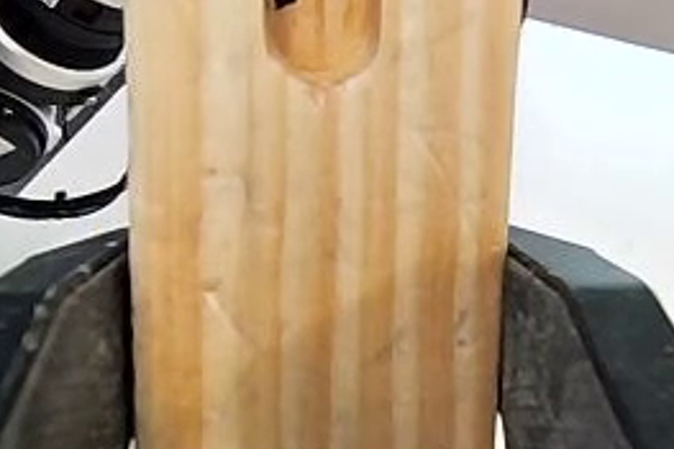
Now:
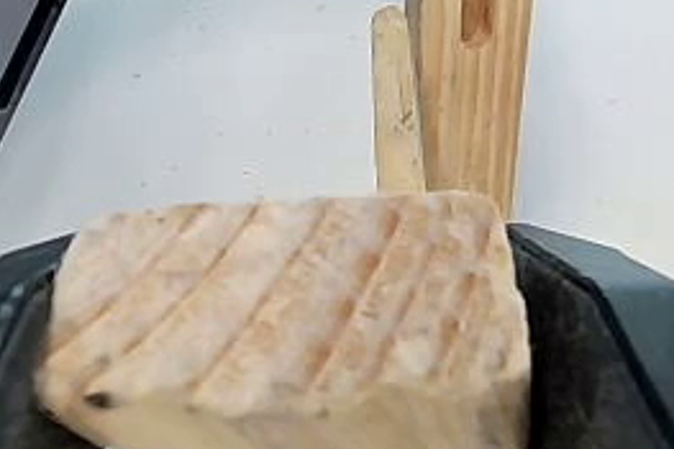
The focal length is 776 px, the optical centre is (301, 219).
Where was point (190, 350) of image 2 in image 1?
moved
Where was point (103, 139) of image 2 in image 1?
hidden
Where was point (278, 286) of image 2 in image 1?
moved
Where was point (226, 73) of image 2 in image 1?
hidden
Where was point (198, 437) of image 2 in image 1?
moved
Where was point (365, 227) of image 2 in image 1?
moved
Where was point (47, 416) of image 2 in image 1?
on the gripper
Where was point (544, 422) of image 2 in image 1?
on the gripper
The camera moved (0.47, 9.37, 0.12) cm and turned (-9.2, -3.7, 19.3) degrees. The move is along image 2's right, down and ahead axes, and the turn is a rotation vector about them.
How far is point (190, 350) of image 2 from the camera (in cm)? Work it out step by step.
Match in image 1: it moved, so can't triangulate
Depth ≈ 7.4 cm
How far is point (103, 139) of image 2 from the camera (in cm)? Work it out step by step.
Match in image 1: hidden, so can't triangulate
Depth ≈ 45.0 cm
